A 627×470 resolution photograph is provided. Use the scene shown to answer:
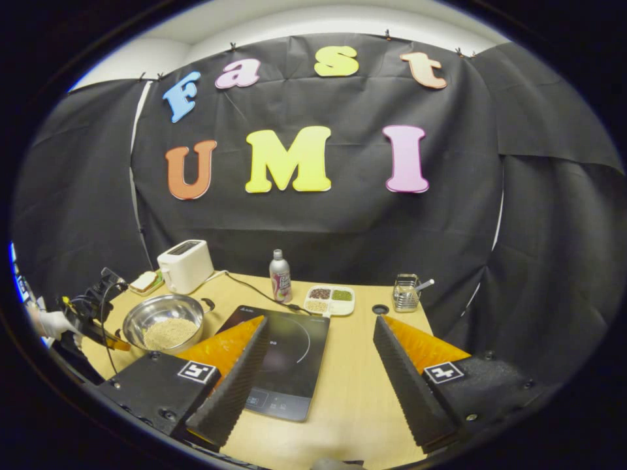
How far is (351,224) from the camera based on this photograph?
81.7 cm

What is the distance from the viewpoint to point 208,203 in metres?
0.889

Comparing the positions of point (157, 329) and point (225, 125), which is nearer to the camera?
point (157, 329)

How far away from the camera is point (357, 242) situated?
832mm

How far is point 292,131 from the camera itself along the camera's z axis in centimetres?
76.5

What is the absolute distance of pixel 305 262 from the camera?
89.3 cm

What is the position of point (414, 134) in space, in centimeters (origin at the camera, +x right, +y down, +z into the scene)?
(39.0, -45.2, 66.8)

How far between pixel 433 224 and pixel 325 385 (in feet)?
2.424

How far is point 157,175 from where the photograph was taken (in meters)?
0.887

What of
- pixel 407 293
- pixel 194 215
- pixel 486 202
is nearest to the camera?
pixel 407 293

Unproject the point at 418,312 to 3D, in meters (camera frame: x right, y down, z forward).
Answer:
(0.329, 0.275, 0.564)

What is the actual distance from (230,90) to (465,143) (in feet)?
3.629

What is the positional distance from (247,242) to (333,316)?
0.534 metres

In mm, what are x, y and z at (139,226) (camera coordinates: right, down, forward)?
(-1039, -69, 932)

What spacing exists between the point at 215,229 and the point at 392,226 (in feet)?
2.564

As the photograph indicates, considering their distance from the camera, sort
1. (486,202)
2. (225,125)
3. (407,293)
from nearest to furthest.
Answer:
(407,293), (486,202), (225,125)

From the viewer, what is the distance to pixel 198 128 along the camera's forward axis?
803 mm

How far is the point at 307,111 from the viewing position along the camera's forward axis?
73.4 cm

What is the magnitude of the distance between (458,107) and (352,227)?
78.9cm

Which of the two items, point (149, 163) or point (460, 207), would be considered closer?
point (460, 207)

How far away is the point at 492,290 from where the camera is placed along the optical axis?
64.8 cm

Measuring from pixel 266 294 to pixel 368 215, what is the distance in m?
0.508

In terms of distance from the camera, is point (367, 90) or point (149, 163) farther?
point (149, 163)
